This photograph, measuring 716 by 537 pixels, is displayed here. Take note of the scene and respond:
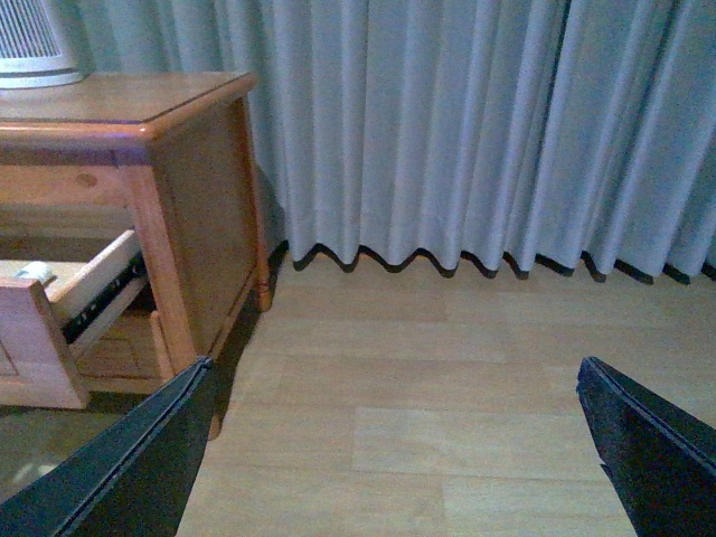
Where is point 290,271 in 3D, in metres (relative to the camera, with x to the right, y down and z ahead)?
(-0.178, -0.007, 1.168)

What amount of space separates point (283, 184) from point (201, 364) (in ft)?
3.243

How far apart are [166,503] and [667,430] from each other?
8.9 centimetres

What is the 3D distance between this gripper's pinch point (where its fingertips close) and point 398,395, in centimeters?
74.7

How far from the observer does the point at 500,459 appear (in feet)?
2.298

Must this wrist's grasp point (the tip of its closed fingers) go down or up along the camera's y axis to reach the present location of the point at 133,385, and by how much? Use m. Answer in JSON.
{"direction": "down", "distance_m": 0.137}

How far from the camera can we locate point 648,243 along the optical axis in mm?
1095

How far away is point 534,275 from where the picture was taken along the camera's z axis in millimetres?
1181

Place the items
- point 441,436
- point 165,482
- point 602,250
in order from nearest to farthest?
point 165,482 < point 441,436 < point 602,250

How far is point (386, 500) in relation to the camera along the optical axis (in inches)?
25.19

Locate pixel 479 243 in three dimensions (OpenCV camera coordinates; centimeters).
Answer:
(30.6, -7.7, 112.8)

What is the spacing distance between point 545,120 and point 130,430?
104.4 cm

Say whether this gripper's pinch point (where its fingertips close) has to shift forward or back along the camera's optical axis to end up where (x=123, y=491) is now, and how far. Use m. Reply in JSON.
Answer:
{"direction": "back", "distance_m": 0.033}

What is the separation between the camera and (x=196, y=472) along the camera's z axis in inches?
3.59

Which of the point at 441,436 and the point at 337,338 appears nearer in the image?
the point at 441,436

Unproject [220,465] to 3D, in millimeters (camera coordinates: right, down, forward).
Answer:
(-211, 295, 680)

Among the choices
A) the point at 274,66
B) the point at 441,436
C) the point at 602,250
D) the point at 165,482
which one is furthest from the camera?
the point at 602,250

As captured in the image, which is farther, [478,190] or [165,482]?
[478,190]

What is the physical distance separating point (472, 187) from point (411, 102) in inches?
9.97

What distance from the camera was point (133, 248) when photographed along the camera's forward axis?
53.0 cm

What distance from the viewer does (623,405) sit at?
8.4 cm

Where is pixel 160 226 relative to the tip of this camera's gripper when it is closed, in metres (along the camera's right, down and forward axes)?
(-0.234, -0.077, 0.408)

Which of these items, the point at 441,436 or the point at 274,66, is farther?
the point at 274,66

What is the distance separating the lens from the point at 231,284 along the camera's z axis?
742 millimetres

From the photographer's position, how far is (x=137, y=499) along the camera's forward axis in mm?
71

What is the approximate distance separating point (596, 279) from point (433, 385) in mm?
623

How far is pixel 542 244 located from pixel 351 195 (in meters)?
0.504
